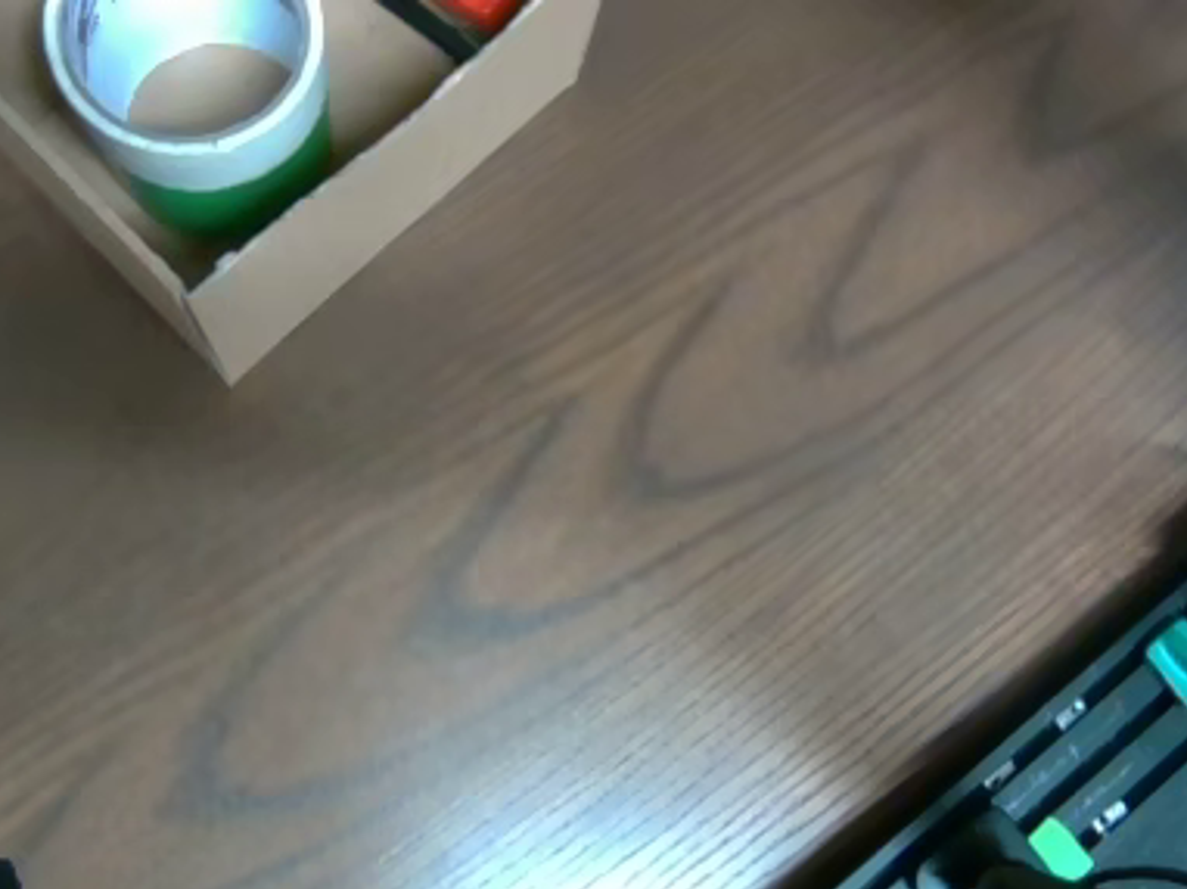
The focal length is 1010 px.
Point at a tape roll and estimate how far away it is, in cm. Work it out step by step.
Pixel: (219, 181)
Edges: (82, 118), (327, 118)
Span in the image = 327 - 82 = 245 px
True span ≈ 8.0 cm
Distance from the camera = focal length · true span / span in the image = 1010 · 8.0 / 245 = 33.0 cm
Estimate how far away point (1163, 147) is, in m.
0.437
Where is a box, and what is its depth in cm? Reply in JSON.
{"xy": [427, 113], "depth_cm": 31.6}
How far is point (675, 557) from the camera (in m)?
0.398
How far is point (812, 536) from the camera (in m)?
0.404
